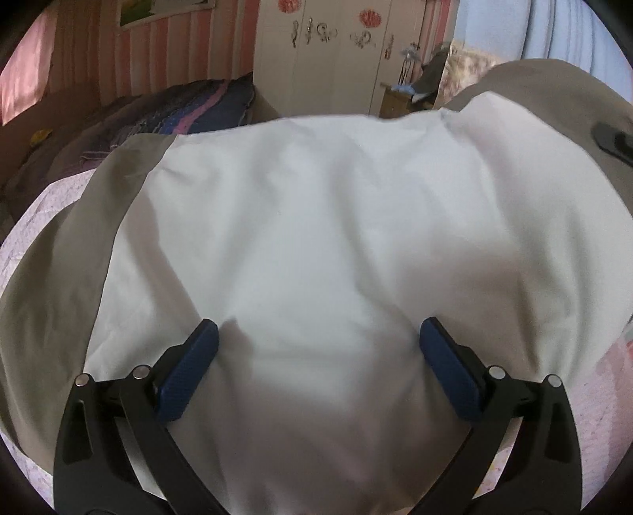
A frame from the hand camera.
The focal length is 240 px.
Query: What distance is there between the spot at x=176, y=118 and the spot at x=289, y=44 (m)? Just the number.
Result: 1.411
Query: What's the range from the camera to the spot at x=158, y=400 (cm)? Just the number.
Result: 5.3
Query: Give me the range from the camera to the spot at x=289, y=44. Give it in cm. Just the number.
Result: 158.9
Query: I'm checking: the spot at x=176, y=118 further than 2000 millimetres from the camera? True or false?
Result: False
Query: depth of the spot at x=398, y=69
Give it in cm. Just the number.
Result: 183.7
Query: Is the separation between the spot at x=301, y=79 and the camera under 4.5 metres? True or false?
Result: True
